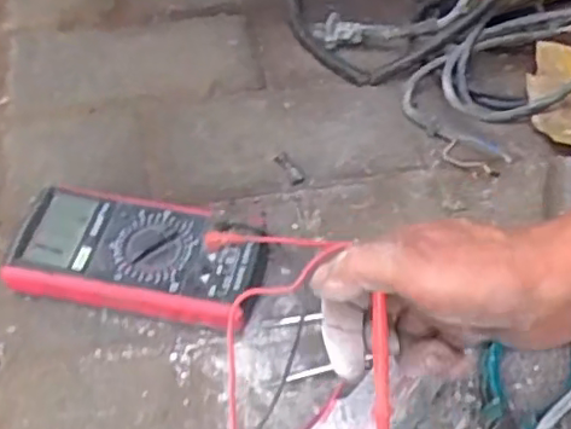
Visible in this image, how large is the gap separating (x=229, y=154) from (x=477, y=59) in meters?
0.265

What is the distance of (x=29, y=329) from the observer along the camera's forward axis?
0.521 metres

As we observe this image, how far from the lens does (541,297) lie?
0.306 metres

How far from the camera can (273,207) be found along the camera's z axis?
0.596 metres

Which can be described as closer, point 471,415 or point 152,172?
point 471,415

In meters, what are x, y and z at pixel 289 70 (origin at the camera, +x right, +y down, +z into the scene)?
(0.004, -0.143, 0.713)

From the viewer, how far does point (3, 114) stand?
2.212ft

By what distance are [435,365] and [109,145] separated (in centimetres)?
38.6

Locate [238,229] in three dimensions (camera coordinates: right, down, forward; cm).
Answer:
(-3.5, 1.1, 52.9)

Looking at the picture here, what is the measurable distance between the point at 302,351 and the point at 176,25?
0.410m

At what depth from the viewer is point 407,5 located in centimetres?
79.4

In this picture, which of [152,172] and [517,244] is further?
[152,172]

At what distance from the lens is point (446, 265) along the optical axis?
30.9 cm

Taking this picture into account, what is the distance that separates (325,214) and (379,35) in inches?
8.75

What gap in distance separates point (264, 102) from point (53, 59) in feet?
0.724

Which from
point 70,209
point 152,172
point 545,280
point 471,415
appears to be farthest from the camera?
point 152,172

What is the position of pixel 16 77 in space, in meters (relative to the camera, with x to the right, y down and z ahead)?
(-0.261, -0.132, 0.704)

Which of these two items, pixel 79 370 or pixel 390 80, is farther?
pixel 390 80

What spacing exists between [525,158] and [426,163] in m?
0.094

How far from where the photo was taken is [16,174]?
624 mm

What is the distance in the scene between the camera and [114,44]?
74.5cm

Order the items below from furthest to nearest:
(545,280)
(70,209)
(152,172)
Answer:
1. (152,172)
2. (70,209)
3. (545,280)

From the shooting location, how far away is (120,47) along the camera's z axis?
73.8 cm
